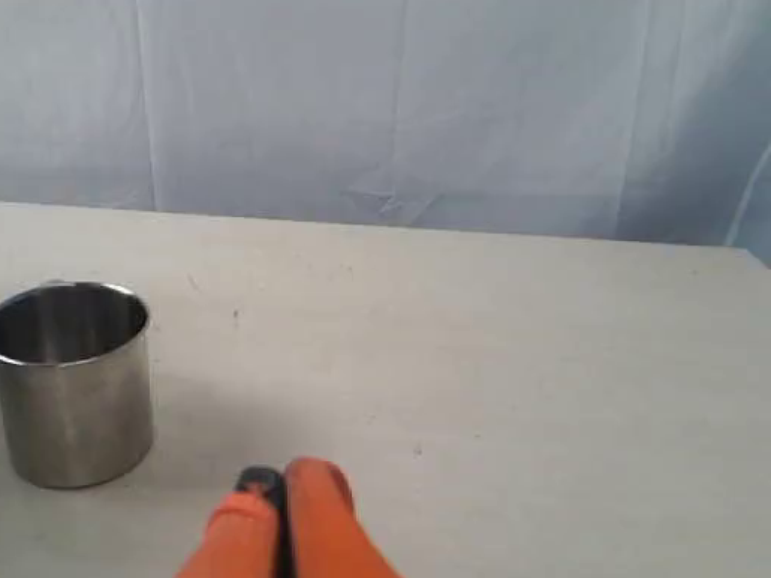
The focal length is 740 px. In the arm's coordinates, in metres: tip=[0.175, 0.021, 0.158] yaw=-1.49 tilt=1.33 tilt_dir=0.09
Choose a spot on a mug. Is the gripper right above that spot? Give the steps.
Mug: at (71, 384)
Where the gripper would land: below the picture
Error right in the picture ≈ -0.104 m
Error up in the picture ≈ 0.198 m
Picture right, in the arm's axes = (cos(yaw), sin(yaw)) = (cos(-1.49), sin(-1.49)) = (0.081, -0.997)
Picture up, in the arm's axes = (-sin(yaw), cos(yaw)) = (0.997, 0.081)
Move = error right · picture right + error up · picture up = -0.104 · (0.081, -0.997) + 0.198 · (0.997, 0.081) = (0.189, 0.120) m
Target = tip + move = (0.175, 0.021) + (0.189, 0.120) = (0.364, 0.141) m
Distance to move = √(0.189² + 0.120²) = 0.224 m
Lined up (within 0.02 m)? 0.224 ≥ 0.02, so no
